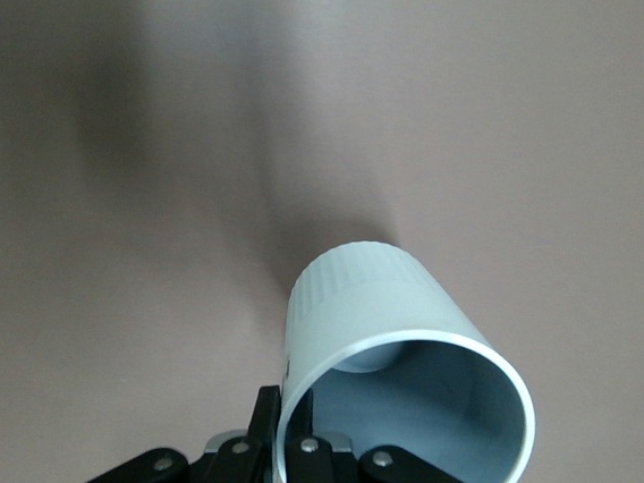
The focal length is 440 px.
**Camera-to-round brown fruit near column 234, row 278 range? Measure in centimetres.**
Not found.

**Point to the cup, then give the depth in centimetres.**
column 404, row 363, 22.5 centimetres

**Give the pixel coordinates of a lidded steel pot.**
Can't see any lidded steel pot.

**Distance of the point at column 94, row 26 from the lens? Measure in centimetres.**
22.7

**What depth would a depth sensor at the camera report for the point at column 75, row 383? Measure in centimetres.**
23.8

